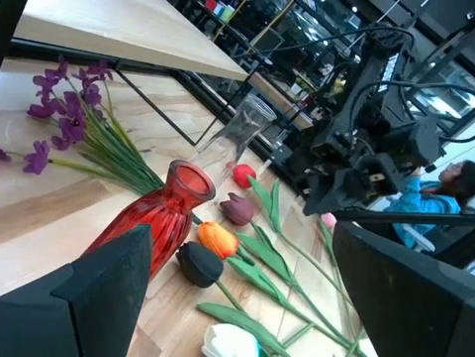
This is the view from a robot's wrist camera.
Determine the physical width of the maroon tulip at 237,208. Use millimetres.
40

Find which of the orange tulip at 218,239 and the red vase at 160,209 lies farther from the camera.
orange tulip

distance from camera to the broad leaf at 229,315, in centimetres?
29.8

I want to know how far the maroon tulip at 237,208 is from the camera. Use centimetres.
42.3

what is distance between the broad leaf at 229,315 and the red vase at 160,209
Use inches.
5.6

